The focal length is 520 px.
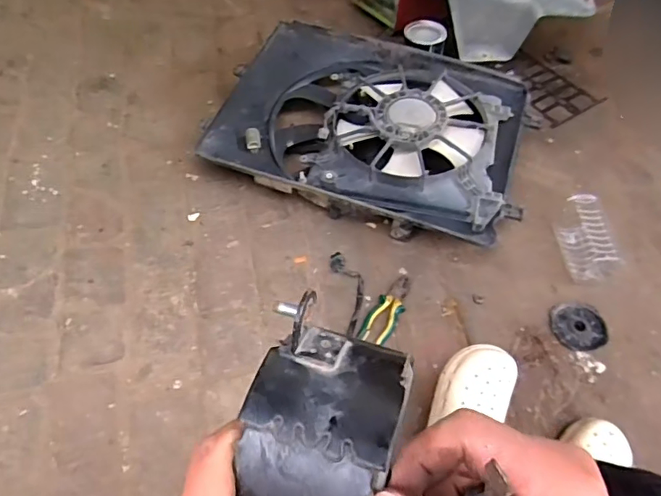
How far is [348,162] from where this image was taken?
1.035 meters

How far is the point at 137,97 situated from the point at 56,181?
30.3cm

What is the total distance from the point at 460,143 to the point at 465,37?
422 mm

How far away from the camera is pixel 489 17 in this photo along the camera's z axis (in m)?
1.245

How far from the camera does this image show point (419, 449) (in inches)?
7.87

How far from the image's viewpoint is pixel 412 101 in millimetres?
1072

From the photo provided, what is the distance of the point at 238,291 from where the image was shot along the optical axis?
96.6 centimetres

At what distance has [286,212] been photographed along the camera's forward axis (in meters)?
1.087

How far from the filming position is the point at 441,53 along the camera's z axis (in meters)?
1.260

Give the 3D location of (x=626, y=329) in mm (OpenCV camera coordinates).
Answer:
(531, 146, 932)

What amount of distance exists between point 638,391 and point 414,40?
916 millimetres

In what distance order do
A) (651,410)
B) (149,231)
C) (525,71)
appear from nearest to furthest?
(651,410) → (149,231) → (525,71)

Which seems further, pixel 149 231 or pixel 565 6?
pixel 565 6

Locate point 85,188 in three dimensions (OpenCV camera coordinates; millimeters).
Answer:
(-511, -125, 1087)

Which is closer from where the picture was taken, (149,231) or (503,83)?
(149,231)

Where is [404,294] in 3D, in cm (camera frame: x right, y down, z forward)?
(13.8, 8.8, 97.5)

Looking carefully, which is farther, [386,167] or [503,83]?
[503,83]

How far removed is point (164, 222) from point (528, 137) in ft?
2.862

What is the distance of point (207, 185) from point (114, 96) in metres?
0.381

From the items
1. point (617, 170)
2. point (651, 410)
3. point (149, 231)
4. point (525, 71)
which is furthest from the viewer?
point (525, 71)

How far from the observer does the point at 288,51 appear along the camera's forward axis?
1.233 m

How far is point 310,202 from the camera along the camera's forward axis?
43.40 inches

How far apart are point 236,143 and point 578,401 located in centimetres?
81.4
